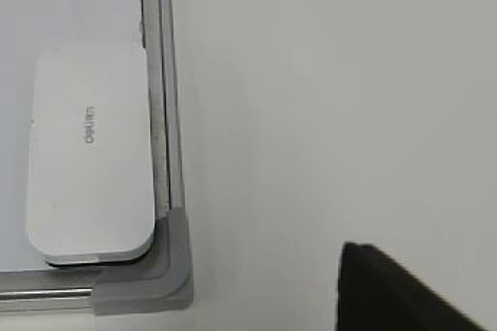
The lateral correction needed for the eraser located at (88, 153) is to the left.
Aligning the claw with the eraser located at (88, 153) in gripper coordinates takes 2.7 cm to the left and 7.1 cm down.
